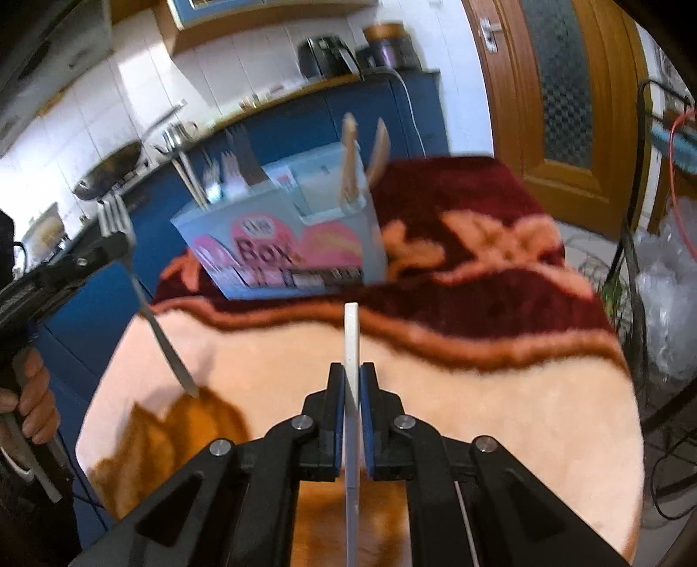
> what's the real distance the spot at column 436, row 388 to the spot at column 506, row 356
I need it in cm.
5.0
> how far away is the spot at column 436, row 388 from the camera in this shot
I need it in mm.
147
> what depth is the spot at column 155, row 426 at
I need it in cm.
18.2
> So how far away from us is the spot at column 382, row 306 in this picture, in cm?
20.4
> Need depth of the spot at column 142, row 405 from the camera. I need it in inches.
8.0
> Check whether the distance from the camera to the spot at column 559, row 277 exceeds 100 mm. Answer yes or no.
Yes.
